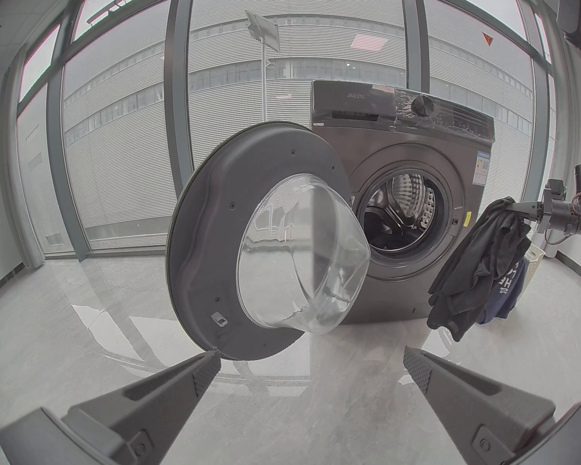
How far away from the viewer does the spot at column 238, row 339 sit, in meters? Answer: 0.279 meters
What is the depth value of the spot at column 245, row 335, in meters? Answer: 0.290 meters
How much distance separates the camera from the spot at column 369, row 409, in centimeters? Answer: 41.0 centimeters
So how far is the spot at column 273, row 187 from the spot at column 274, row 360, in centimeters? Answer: 61.4 centimeters
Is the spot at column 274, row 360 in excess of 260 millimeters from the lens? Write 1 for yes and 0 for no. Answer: 1
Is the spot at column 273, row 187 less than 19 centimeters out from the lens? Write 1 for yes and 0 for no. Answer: 0
